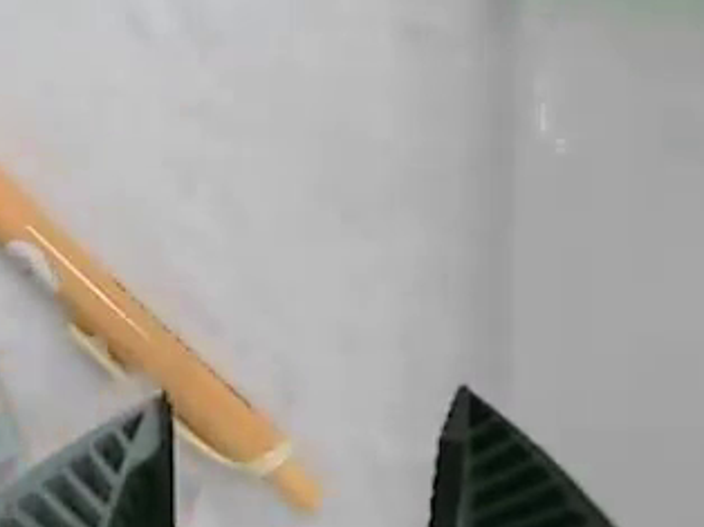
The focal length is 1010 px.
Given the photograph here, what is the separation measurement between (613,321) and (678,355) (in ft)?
0.042

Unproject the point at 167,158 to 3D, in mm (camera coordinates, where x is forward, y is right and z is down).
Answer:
(195, -36, -21)

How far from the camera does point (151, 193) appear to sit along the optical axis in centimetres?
19.6

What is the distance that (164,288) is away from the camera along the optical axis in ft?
0.644

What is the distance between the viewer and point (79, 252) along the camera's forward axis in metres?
0.196

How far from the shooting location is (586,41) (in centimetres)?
19.1

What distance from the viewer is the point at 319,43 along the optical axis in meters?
0.193

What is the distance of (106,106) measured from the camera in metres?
0.195

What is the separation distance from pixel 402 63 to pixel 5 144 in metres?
0.080

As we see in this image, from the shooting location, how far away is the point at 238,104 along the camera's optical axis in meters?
0.194

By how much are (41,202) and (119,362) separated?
3.6 cm

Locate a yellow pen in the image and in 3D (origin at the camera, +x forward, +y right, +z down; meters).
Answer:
(43, 261), at (0.194, -0.061, 0.000)

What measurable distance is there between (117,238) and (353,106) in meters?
0.053

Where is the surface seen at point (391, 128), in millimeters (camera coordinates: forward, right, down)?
(193, 7, -25)

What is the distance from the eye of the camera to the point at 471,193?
0.193 m
